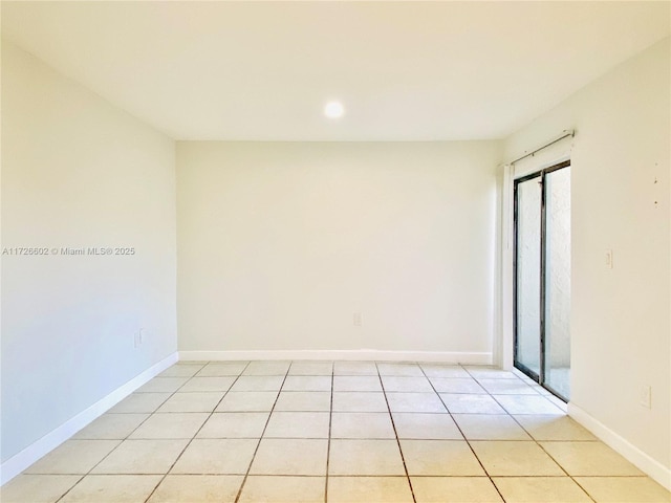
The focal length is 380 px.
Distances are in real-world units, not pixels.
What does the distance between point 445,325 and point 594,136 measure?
2.14m

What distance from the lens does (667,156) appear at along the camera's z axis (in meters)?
1.88

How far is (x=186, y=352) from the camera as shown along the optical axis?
388 cm

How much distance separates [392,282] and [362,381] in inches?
41.5

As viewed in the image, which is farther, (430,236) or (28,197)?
(430,236)

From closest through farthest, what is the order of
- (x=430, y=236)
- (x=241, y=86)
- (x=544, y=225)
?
(x=241, y=86) → (x=544, y=225) → (x=430, y=236)

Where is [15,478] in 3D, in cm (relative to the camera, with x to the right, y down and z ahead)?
(-163, 115, 192)

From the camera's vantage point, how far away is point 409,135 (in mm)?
3578

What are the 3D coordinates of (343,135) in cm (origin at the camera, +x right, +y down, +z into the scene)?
(7, -109, 358)

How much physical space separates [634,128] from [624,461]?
182 centimetres

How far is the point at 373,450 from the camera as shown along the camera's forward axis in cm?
219

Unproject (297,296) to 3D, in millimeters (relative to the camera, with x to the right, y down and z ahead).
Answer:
(-392, 456, 3875)

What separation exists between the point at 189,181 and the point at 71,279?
172 cm

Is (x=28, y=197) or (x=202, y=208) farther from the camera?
(x=202, y=208)

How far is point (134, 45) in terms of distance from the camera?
194cm

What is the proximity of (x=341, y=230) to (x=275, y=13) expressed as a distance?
235cm

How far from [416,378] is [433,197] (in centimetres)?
175

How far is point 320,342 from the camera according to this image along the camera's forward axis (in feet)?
12.8

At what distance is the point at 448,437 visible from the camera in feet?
7.66

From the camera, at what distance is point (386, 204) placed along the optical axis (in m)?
3.82

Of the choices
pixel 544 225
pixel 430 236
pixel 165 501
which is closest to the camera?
pixel 165 501

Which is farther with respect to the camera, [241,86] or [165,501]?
[241,86]

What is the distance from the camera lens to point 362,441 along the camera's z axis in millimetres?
2281
